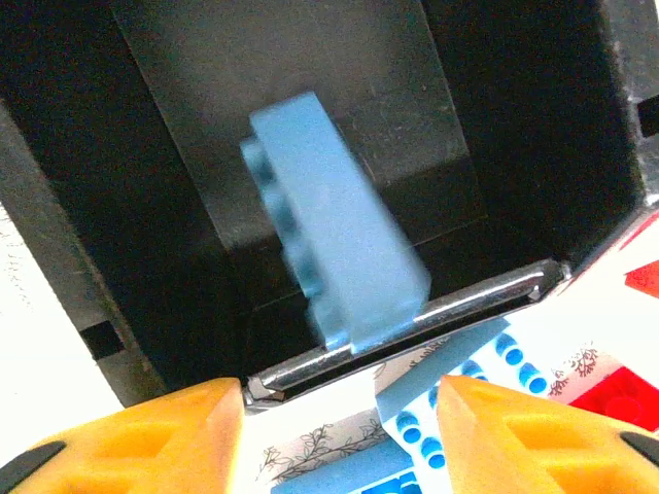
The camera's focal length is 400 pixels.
which one closer to camera, the spot at pixel (526, 369) or the black bin at pixel (494, 124)? Answer in a sentence. -> I'd say the black bin at pixel (494, 124).
If you stretched a string from the spot at pixel (273, 39) straight to the black bin at pixel (494, 124), how long would it be (centimetres)? Tell me briefly. -> Roughly 7.7 centimeters in a straight line.
What distance separates the spot at pixel (530, 372) from the camera (centimetres)? Tell me briefly. -> Approximately 15.0 centimeters.
Find the depth of the spot at pixel (75, 184). I need it in centimetres. Answer in a sentence. -> Its depth is about 8.1 centimeters.
Check whether the distance from the camera to the spot at pixel (303, 29) is below 25 centimeters. -> yes
